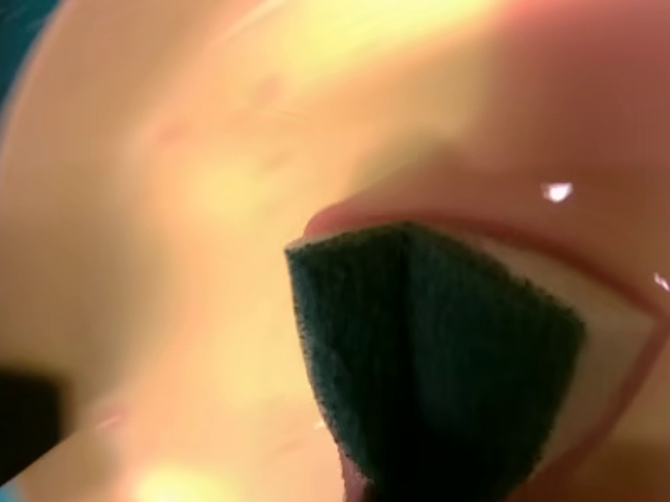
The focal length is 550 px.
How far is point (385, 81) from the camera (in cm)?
9.4
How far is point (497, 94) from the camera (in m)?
0.089
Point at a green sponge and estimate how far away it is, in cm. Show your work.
Pixel: (442, 345)
Edges: (329, 424), (585, 335)
Size in the image = √((585 - 329)² + (424 - 335)²) = 271 px
Actual size ≈ 4.5 cm
Depth = focal length · actual size / size in the image = 550 · 4.5 / 271 = 9.1 cm
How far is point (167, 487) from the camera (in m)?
0.125
